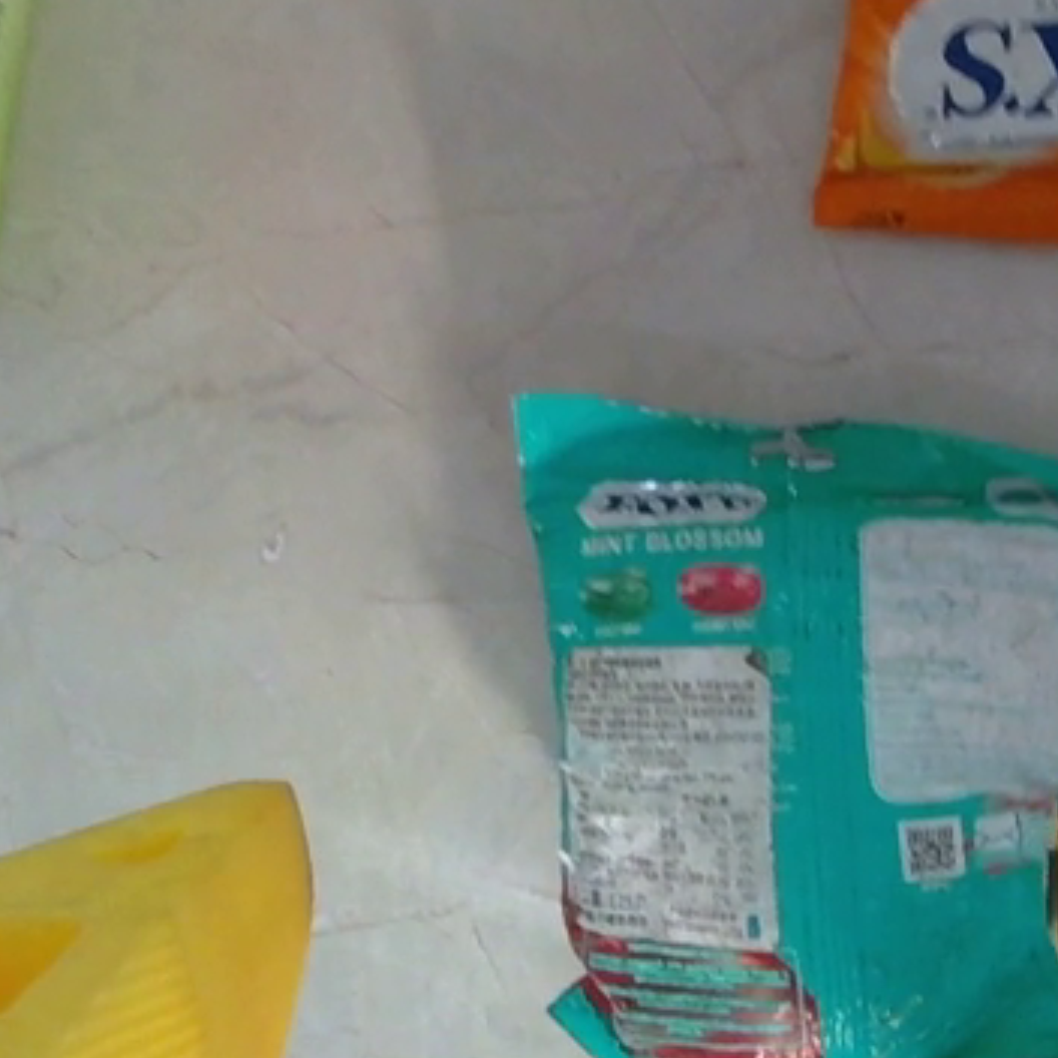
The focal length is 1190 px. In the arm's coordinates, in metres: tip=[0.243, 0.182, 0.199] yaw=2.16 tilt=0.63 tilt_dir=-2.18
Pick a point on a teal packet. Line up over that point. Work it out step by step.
Teal packet: pixel (837, 755)
Going straight down, the gripper lands at: (864, 662)
Gap right in the picture ≈ -0.006 m
Gap up in the picture ≈ -0.018 m
Picture right, in the arm's axes = (cos(yaw), sin(yaw)) = (cos(2.16), sin(2.16)) = (-0.556, 0.831)
Picture up, in the arm's axes = (-sin(yaw), cos(yaw)) = (-0.831, -0.556)
Move = gap right × picture right + gap up × picture up = -0.006 × (-0.556, 0.831) + (-0.018) × (-0.831, -0.556) = (0.018, 0.005) m
New position = tip + move = (0.243, 0.182) + (0.018, 0.005) = (0.261, 0.187) m
Distance to move = √(0.018² + 0.005²) = 0.019 m
Lined up before moving (within 0.02 m)? 0.019 < 0.02, so yes
